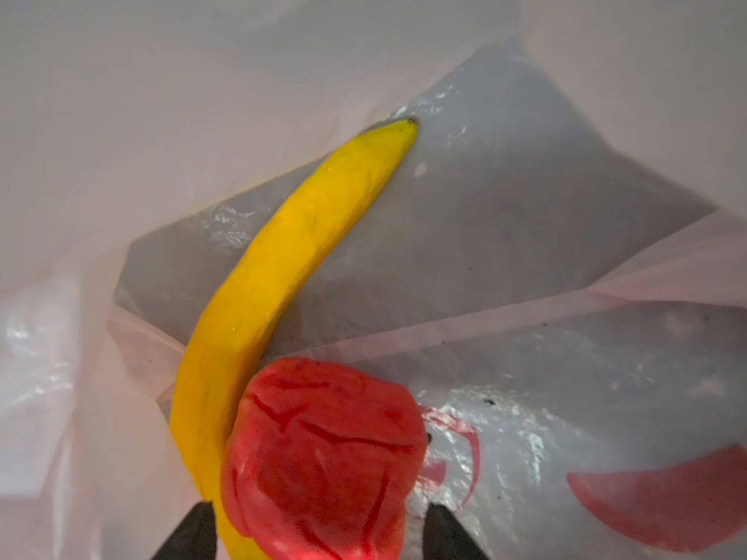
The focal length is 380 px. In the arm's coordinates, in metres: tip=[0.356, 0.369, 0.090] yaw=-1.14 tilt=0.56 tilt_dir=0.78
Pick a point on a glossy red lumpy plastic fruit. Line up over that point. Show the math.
Glossy red lumpy plastic fruit: pixel (328, 443)
Where the gripper would land: (330, 490)
Gap right in the picture ≈ -0.001 m
Gap up in the picture ≈ 0.013 m
Picture right, in the arm's axes = (cos(yaw), sin(yaw)) = (cos(-1.14), sin(-1.14)) = (0.418, -0.909)
Picture up, in the arm's axes = (-sin(yaw), cos(yaw)) = (0.909, 0.418)
Move = gap right * picture right + gap up * picture up = -0.001 * (0.418, -0.909) + 0.013 * (0.909, 0.418) = (0.011, 0.006) m
New position = tip + move = (0.356, 0.369) + (0.011, 0.006) = (0.367, 0.375) m
Distance to move = sqrt(0.011^2 + 0.006^2) = 0.013 m
Lined up before moving (within 0.02 m)? 0.013 < 0.02, so yes
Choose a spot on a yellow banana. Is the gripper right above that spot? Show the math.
Yellow banana: pixel (331, 199)
Where the gripper would land: (330, 490)
Gap right in the picture ≈ -0.007 m
Gap up in the picture ≈ 0.093 m
Picture right, in the arm's axes = (cos(yaw), sin(yaw)) = (cos(-1.14), sin(-1.14)) = (0.418, -0.909)
Picture up, in the arm's axes = (-sin(yaw), cos(yaw)) = (0.909, 0.418)
Move = gap right * picture right + gap up * picture up = -0.007 * (0.418, -0.909) + 0.093 * (0.909, 0.418) = (0.082, 0.045) m
New position = tip + move = (0.356, 0.369) + (0.082, 0.045) = (0.438, 0.414) m
Distance to move = sqrt(0.082^2 + 0.045^2) = 0.094 m
Lined up (within 0.02 m)? 0.094 >= 0.02, so no
